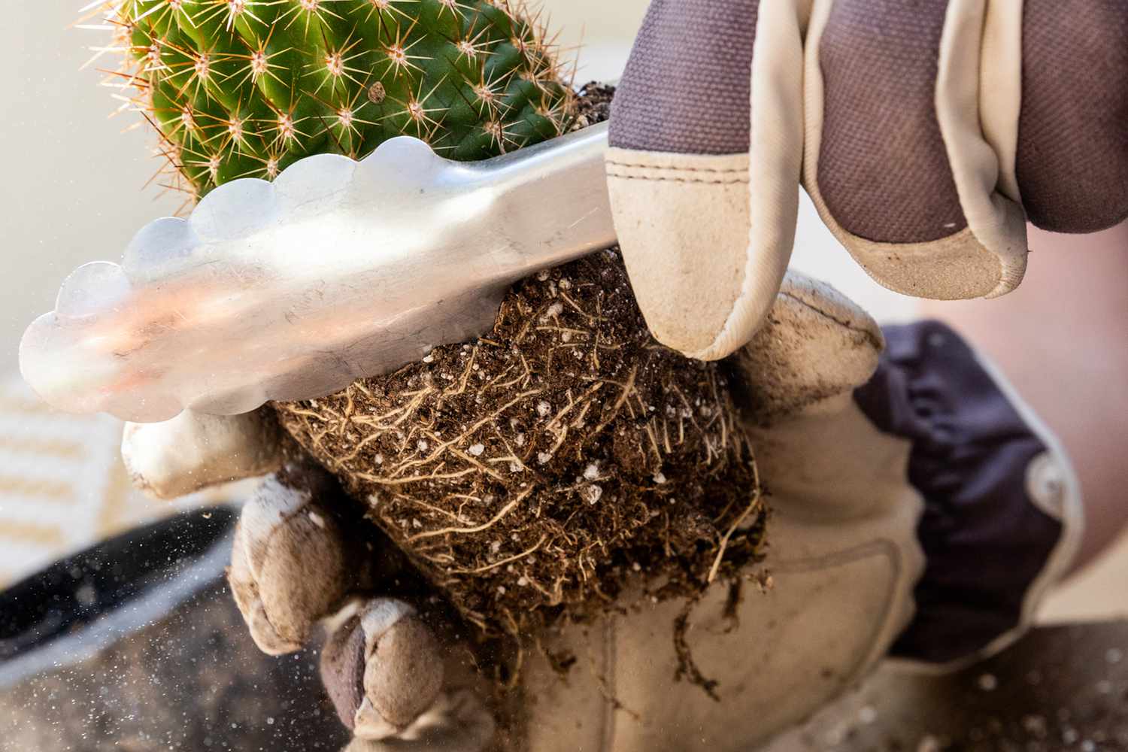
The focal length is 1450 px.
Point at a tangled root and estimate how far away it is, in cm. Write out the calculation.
Pixel: (550, 458)
Edge pixels: (283, 424), (757, 478)
Size in the image = √((757 - 283)² + (478 - 424)²) = 477 px
Physical size ≈ 8.0 cm
Depth = focal length · physical size / size in the image = 1450 · 8.0 / 477 = 24.3 cm
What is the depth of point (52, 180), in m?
0.228
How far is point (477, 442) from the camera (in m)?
0.236
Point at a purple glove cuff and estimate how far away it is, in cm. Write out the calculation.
Pixel: (960, 490)
Edge pixels: (933, 322), (987, 643)
Size in the image = √((987 - 933)² + (643 - 322)²) = 326 px
Physical size ≈ 8.2 cm
Depth = focal length · physical size / size in the image = 1450 · 8.2 / 326 = 36.5 cm
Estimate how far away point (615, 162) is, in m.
0.202
